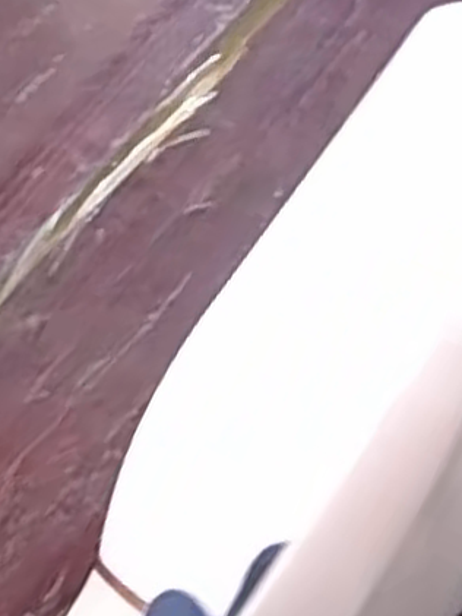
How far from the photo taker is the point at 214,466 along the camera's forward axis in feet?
1.167

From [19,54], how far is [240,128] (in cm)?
11.9

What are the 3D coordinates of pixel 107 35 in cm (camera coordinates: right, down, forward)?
(-6.3, -13.9, 52.8)

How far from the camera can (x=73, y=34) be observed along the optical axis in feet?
1.740

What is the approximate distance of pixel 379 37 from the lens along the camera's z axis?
519 millimetres

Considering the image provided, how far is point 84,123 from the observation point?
51.8 centimetres

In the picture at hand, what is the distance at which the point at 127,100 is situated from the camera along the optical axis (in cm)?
52.1

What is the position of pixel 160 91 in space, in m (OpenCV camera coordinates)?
(-0.036, -0.109, 0.522)

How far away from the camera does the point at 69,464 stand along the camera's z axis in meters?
0.481

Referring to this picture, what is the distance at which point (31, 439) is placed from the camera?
485 millimetres

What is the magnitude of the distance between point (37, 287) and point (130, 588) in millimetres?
202

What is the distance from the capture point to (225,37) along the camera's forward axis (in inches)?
20.75

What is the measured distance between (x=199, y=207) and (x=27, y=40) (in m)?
0.128

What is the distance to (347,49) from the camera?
51.9 cm

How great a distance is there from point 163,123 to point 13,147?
0.073 meters

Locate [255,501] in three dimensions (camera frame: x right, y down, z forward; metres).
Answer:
(0.008, 0.060, 0.334)

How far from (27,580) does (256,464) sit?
0.170 meters

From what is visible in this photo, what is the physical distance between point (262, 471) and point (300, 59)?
254mm
